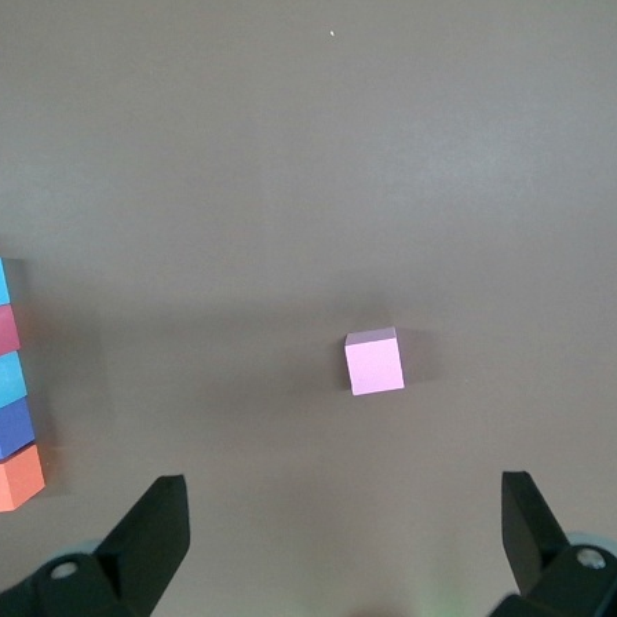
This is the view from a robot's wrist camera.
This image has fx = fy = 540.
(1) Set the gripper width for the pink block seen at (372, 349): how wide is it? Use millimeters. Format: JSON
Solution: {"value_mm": 58}
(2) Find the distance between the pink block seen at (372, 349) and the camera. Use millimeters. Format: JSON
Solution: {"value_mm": 608}
